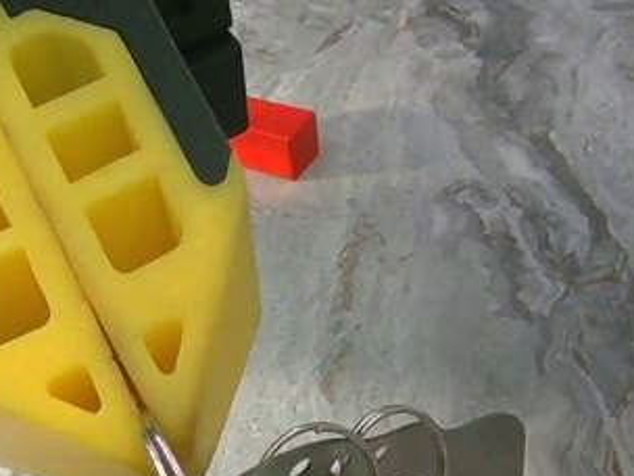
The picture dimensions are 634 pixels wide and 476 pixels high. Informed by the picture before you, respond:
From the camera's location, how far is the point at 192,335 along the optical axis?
0.098 m

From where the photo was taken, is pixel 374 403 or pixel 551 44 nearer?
pixel 374 403

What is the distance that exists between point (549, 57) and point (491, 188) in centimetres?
13.8

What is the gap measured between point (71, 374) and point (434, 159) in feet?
1.293

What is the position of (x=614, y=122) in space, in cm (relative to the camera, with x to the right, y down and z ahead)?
(16.5, -6.4, 48.4)

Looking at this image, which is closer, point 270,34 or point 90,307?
point 90,307

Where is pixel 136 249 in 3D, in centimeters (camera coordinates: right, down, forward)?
(-2.4, 0.2, 10.8)

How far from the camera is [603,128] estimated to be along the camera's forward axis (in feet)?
1.580

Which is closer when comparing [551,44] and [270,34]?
[551,44]

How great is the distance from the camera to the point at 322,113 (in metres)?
0.517

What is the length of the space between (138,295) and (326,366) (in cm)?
27.5

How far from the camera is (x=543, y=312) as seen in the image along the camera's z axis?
38.2 cm

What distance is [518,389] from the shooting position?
1.149ft

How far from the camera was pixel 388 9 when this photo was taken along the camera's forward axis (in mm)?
612

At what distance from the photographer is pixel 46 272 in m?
0.098

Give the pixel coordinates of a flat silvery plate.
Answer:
(474, 472)

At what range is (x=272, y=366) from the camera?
369mm

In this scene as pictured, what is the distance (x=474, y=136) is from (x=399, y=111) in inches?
2.01
